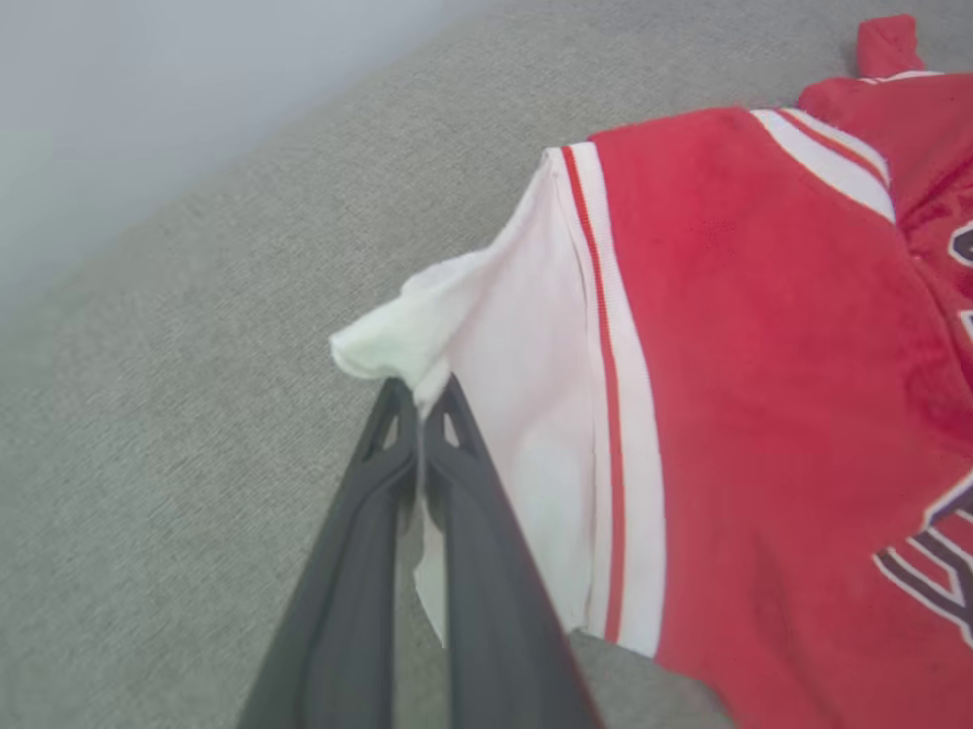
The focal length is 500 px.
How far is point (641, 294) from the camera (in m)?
0.169
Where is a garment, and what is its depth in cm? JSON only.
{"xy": [759, 330], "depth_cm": 15.8}
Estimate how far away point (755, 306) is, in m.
0.160
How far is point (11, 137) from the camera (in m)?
0.305
